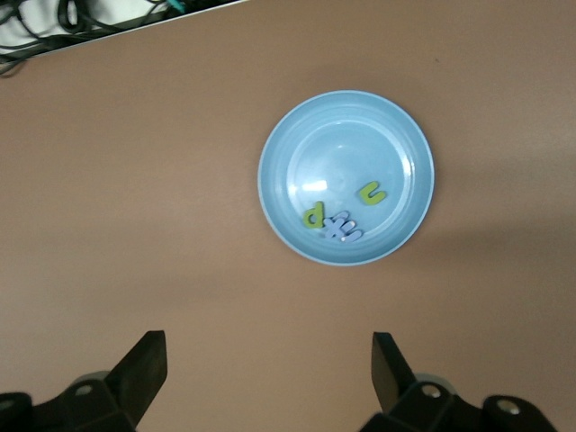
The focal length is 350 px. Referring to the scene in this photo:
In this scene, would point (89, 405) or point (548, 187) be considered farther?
point (548, 187)

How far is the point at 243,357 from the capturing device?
47.5 centimetres

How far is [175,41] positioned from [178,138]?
125 millimetres

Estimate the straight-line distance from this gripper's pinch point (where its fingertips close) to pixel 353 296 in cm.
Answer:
28.7

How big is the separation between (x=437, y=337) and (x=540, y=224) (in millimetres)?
172

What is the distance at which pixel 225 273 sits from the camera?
1.539 ft

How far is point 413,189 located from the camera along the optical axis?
1.300 feet

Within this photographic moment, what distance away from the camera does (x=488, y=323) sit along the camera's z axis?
40.4cm

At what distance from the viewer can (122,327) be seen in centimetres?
51.2

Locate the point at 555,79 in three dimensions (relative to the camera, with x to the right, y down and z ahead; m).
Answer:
(0.281, -0.149, 0.368)

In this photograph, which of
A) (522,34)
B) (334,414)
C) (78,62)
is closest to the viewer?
(522,34)

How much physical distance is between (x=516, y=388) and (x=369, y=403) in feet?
0.565

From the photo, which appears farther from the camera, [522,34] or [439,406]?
[522,34]

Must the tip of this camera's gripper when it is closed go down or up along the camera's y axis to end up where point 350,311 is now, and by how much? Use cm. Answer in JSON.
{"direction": "down", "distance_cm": 5.3}

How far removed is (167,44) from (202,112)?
0.103 meters

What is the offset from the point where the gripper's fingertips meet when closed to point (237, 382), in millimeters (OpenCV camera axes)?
(-64, 164, 317)

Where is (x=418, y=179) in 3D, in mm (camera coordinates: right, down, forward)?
(143, -45, 392)

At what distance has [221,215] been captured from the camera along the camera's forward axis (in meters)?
0.462

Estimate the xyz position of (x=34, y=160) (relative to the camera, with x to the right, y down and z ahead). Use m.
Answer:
(-0.384, -0.089, 0.518)

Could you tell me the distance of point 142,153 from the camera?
1.572 ft

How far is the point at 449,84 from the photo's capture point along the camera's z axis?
0.390m

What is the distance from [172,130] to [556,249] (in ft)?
1.592

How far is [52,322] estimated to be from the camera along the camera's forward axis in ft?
1.768

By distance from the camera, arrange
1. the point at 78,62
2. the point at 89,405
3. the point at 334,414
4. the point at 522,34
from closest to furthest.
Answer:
the point at 89,405 → the point at 522,34 → the point at 334,414 → the point at 78,62

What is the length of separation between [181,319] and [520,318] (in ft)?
1.409

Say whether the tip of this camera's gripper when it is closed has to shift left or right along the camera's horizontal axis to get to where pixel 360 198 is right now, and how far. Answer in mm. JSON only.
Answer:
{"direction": "right", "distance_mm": 93}

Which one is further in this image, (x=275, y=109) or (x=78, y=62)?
(x=78, y=62)
